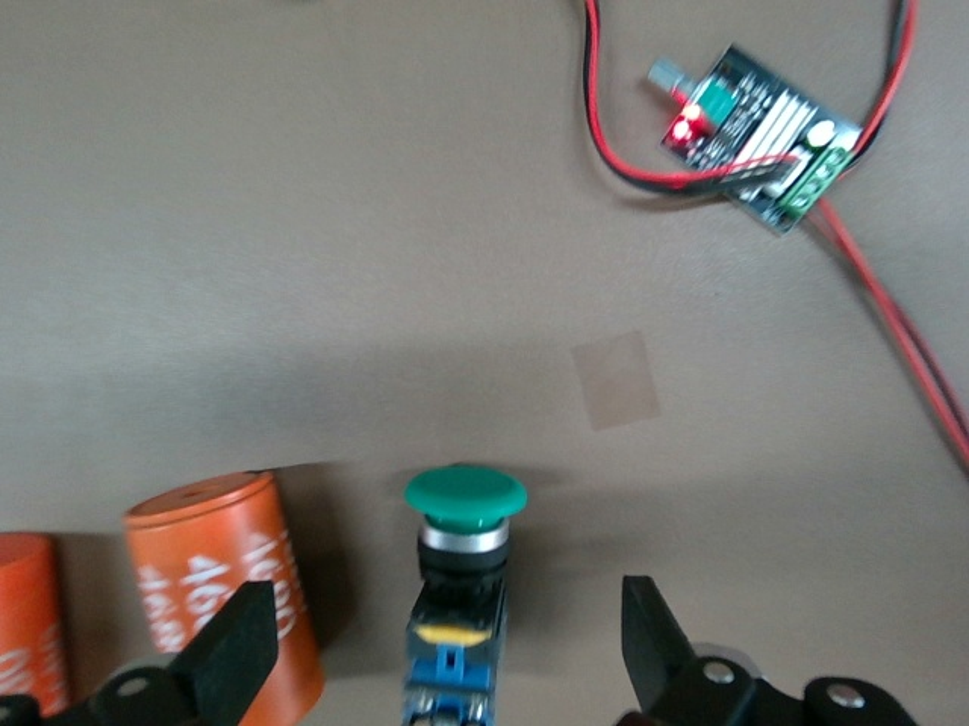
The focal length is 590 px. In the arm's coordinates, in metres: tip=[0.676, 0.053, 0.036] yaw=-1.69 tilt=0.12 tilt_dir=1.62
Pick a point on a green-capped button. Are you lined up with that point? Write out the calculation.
Green-capped button: pixel (462, 516)
Spot straight below the gripper: (460, 569)
Error right in the picture ≈ 0.001 m
Error up in the picture ≈ 0.016 m
Picture right, in the arm's axes = (cos(yaw), sin(yaw)) = (cos(-1.69), sin(-1.69)) = (-0.119, -0.993)
Picture up, in the arm's axes = (-sin(yaw), cos(yaw)) = (0.993, -0.119)
Move = error right × picture right + error up × picture up = 0.001 × (-0.119, -0.993) + 0.016 × (0.993, -0.119) = (0.016, -0.003) m
Target = tip + move = (0.676, 0.053) + (0.016, -0.003) = (0.692, 0.050) m
Length of the move = √(0.016² + (-0.003)²) = 0.016 m
Lined up (within 0.02 m)? 0.016 < 0.02, so yes
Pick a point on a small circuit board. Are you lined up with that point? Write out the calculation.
Small circuit board: pixel (753, 133)
Spot straight below the gripper: (460, 569)
Error right in the picture ≈ 0.090 m
Error up in the picture ≈ 0.130 m
Picture right, in the arm's axes = (cos(yaw), sin(yaw)) = (cos(-1.69), sin(-1.69)) = (-0.119, -0.993)
Picture up, in the arm's axes = (-sin(yaw), cos(yaw)) = (0.993, -0.119)
Move = error right × picture right + error up × picture up = 0.090 × (-0.119, -0.993) + 0.130 × (0.993, -0.119) = (0.118, -0.105) m
Target = tip + move = (0.676, 0.053) + (0.118, -0.105) = (0.794, -0.052) m
Length of the move = √(0.118² + (-0.105)²) = 0.158 m
Lined up (within 0.02 m)? 0.158 ≥ 0.02, so no
